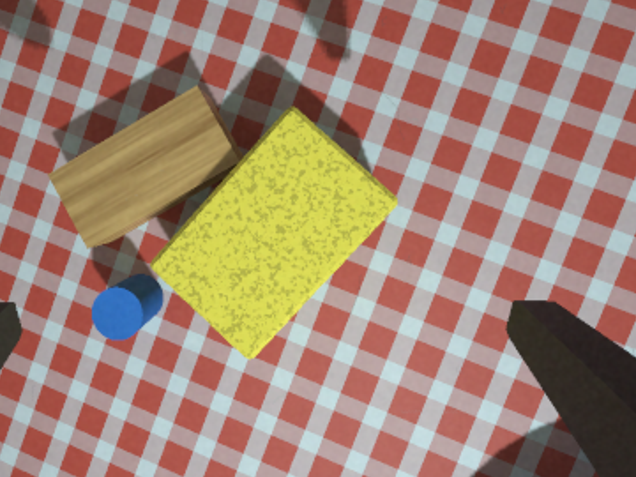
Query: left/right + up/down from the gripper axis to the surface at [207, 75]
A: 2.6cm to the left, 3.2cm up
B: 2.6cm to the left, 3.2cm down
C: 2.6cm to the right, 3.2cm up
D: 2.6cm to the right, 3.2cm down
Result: A
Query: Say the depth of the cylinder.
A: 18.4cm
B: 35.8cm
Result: A
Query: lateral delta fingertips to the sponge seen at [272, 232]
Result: 0.4cm to the right
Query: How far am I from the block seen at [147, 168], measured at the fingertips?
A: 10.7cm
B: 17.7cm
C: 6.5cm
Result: A
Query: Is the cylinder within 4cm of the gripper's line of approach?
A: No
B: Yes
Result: A
